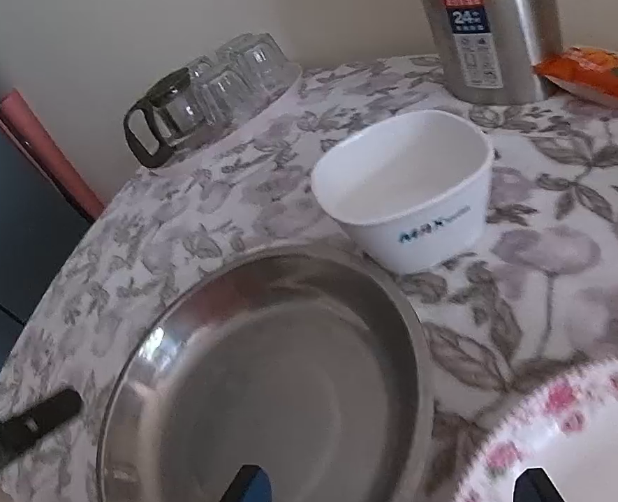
Distance from camera: which is greater, the point at (392, 250) or the point at (570, 115)?
=> point at (570, 115)
Which is further off, the point at (474, 12) or the point at (345, 131)?
=> point at (345, 131)
Can you tell how far the point at (433, 239) is from the camera? Use mm. Roughly is fine. Leave out the unit.
=> 243
Tell me the distance from the viewpoint to the point at (292, 434). Use mm. Roughly is fine. Leave out the unit.
=> 231
Compute the depth of the point at (80, 74) in camera coordinates. Use mm. Roughly is fine. Leave out the unit.
=> 953
I want to know how far the point at (433, 239) is from the point at (570, 115). Use mm. Roughly is fine. Leave out the unit.
=> 210
